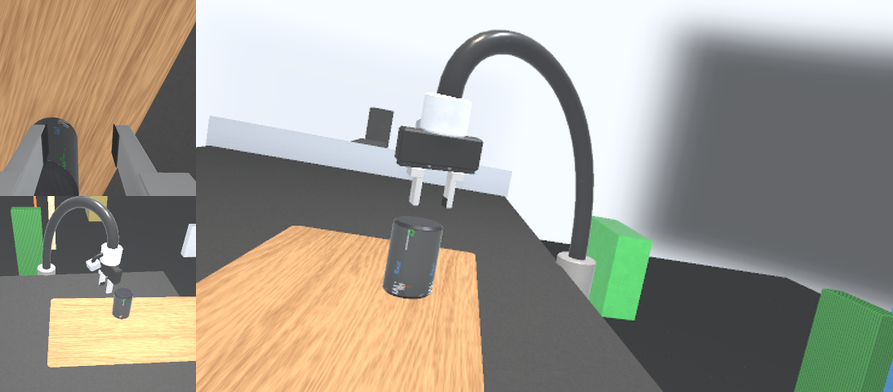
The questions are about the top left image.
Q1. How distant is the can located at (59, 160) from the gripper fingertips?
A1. 0.046 meters

